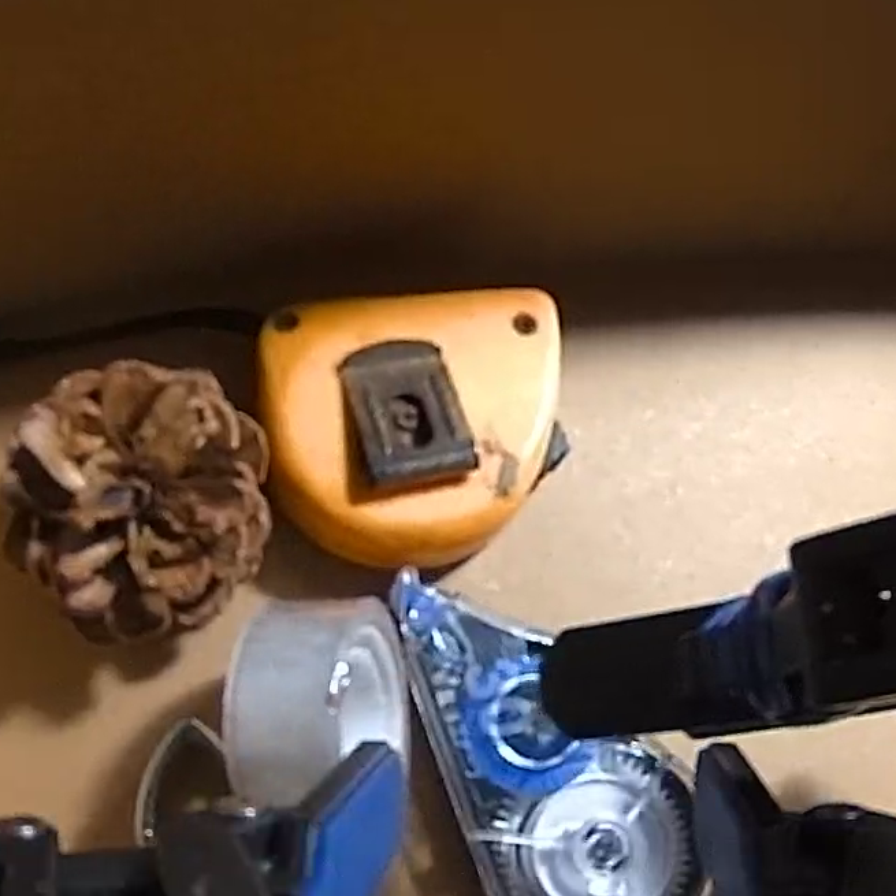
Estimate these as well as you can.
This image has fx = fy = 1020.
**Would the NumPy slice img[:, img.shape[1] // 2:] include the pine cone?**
no

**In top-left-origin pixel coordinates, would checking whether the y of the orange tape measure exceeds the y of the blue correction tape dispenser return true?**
no

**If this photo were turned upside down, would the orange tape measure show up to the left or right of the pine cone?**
left

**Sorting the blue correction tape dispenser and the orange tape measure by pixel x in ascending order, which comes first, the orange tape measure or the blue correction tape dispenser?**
the orange tape measure

